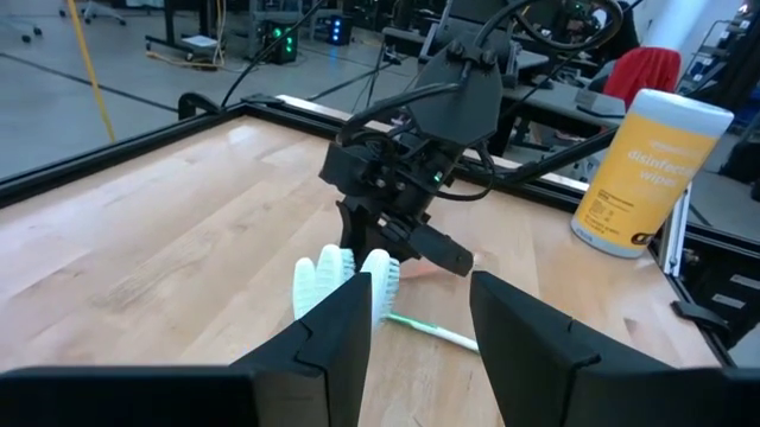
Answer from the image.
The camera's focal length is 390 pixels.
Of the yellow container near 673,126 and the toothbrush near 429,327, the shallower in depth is the toothbrush.
